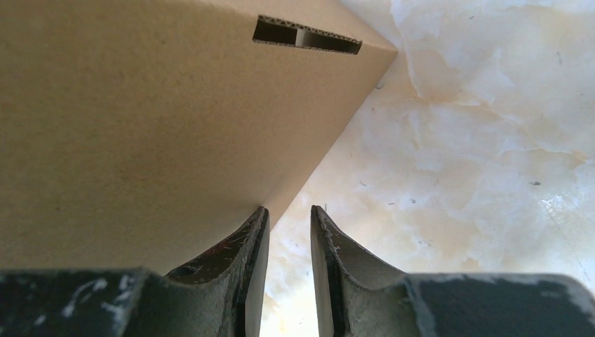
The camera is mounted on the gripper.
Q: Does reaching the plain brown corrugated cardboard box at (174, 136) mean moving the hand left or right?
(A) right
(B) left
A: B
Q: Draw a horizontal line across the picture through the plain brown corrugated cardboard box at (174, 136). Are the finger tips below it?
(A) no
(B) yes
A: B
